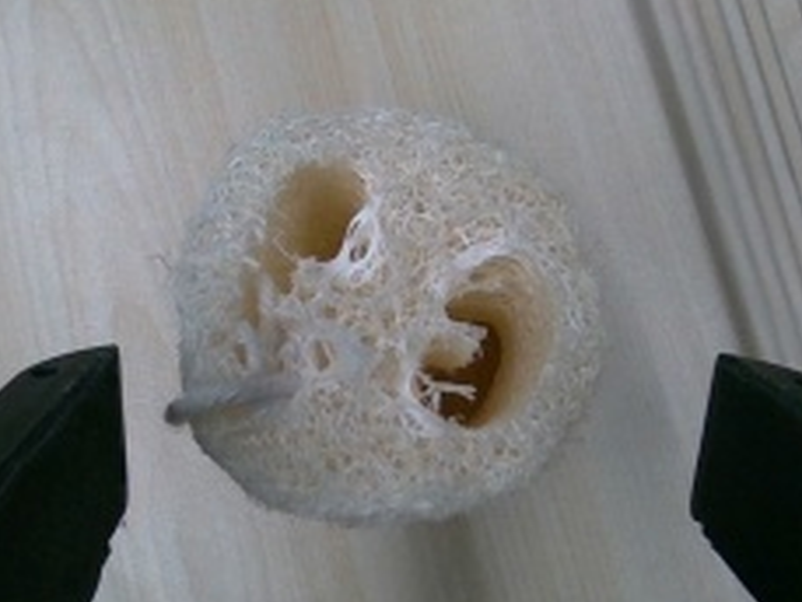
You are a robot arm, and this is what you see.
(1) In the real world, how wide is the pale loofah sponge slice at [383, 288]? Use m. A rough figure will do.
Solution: about 0.06 m
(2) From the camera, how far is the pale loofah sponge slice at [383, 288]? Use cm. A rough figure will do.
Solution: about 10 cm
